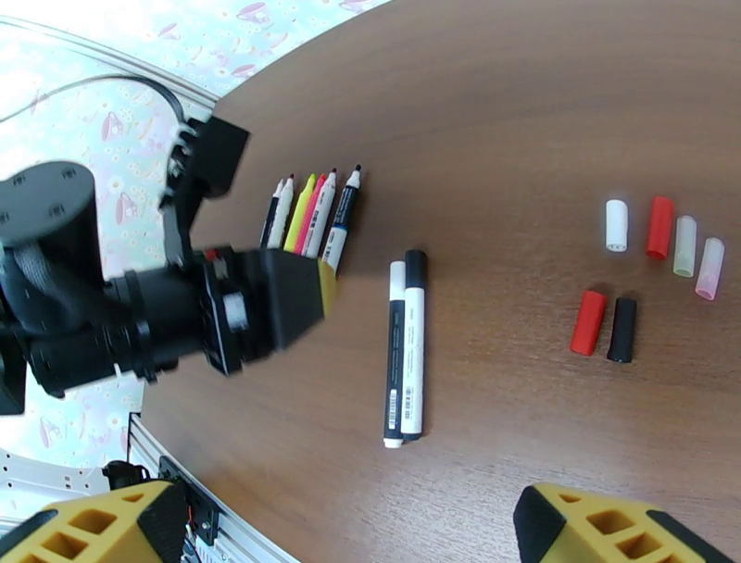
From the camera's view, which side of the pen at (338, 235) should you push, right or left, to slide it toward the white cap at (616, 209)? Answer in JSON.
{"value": "left"}
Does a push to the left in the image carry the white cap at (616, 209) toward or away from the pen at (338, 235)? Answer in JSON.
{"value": "toward"}
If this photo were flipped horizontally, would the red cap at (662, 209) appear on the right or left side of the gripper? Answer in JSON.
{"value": "left"}
